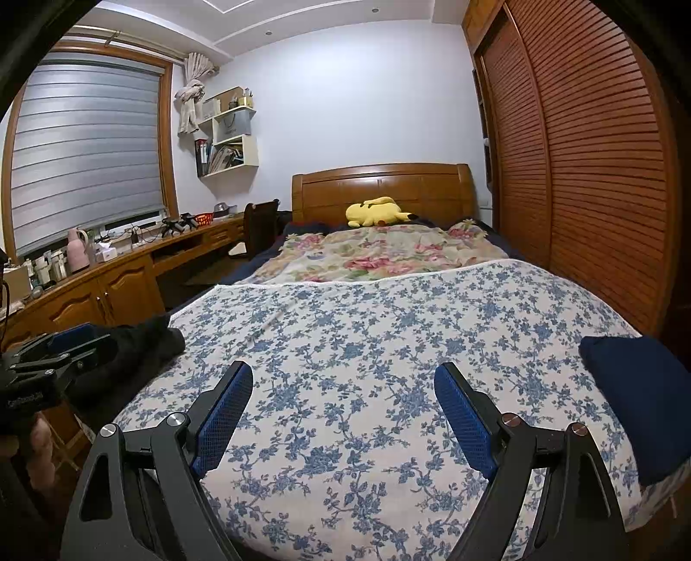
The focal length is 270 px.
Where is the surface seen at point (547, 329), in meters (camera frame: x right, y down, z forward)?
(0.508, 0.104, 0.509)

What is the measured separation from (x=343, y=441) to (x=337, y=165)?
209.7 cm

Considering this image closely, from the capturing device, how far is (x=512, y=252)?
1.30 metres

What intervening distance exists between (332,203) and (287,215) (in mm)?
387

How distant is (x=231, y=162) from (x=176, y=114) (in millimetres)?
712

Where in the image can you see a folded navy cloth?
(639,388)

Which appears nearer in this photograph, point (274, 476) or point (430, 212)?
point (274, 476)

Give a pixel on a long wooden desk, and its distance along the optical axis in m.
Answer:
(129, 267), 1.039 m

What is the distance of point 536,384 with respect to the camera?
377mm

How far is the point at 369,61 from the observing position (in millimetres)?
1704

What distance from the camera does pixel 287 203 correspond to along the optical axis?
2.22 meters

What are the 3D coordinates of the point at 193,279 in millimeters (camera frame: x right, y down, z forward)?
(-979, -44, 1605)

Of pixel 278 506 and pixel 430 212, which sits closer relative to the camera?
pixel 278 506

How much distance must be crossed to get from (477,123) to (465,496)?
240.9 cm

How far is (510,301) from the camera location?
67.4 centimetres

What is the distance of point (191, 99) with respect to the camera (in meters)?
1.54

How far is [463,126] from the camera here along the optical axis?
175.8 centimetres

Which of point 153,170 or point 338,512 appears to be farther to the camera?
point 153,170

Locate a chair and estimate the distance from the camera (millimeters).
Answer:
(259, 224), 1595 millimeters

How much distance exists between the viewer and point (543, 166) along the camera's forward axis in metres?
0.86
